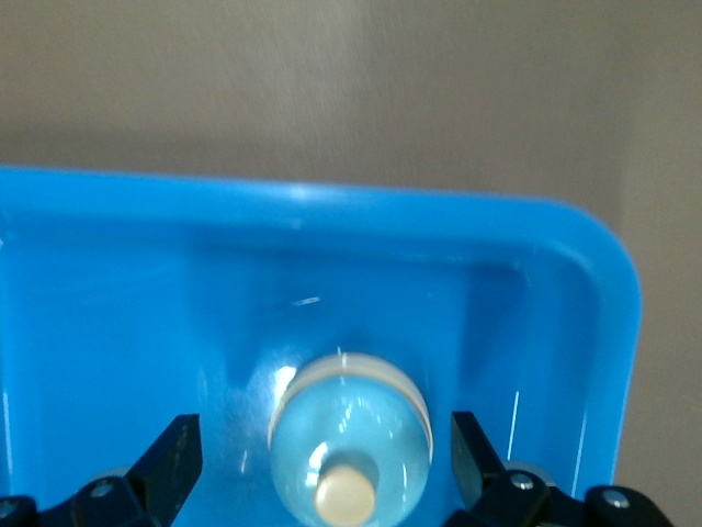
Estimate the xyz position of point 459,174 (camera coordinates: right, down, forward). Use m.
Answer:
(0.040, -0.035, 0.162)

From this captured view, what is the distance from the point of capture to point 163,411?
0.586ft

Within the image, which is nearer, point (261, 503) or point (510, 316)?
point (510, 316)

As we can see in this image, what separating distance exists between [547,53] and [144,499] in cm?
19.2

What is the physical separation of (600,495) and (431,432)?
0.248ft

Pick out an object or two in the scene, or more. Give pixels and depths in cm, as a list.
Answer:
- bell (351, 434): 14.2 cm

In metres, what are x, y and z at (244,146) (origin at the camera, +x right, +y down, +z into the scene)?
(-0.042, -0.046, 0.163)

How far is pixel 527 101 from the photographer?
0.156m

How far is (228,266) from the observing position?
6.55 inches

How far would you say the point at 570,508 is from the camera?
0.100 meters

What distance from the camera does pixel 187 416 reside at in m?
0.144

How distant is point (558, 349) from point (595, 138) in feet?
0.261

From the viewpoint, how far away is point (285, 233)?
0.141m

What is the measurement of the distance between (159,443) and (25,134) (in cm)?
13.2

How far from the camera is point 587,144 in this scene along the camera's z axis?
158 mm

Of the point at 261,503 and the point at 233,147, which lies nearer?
the point at 233,147

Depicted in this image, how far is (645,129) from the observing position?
15.6cm
